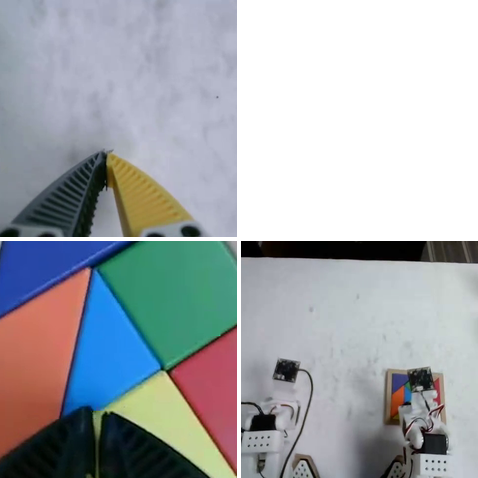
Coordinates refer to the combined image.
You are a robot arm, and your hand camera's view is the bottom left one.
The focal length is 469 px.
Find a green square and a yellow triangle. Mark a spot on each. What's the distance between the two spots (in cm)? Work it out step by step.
Green square: pixel (182, 288), depth ≈ 13.9 cm
Yellow triangle: pixel (173, 421), depth ≈ 13.7 cm
Gap in the image plane ≈ 3.9 cm
Depth gap = 13.9 − 13.7 = 0.2 cm
Distance = √(gap in the image plane² + depth gap²) = √(3.9² + 0.2²) = 3.9 cm
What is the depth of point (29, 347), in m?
0.13
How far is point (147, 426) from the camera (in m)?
0.14
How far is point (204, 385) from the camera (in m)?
0.14
